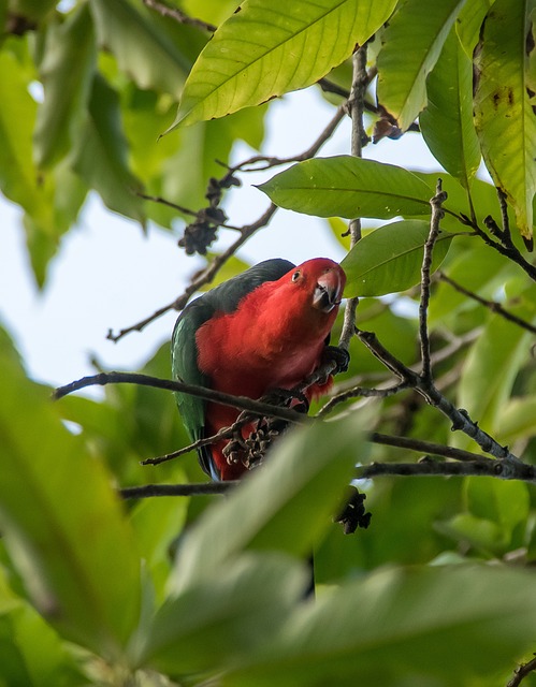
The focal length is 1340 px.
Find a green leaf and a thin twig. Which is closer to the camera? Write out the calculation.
Green leaf: pixel (277, 501), depth ≈ 73.2 cm
Thin twig: pixel (356, 151), depth ≈ 116.4 cm
Depths: 73.2 < 116.4
Answer: green leaf
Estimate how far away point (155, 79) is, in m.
1.438
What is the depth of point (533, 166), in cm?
103.0
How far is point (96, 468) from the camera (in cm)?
73.6
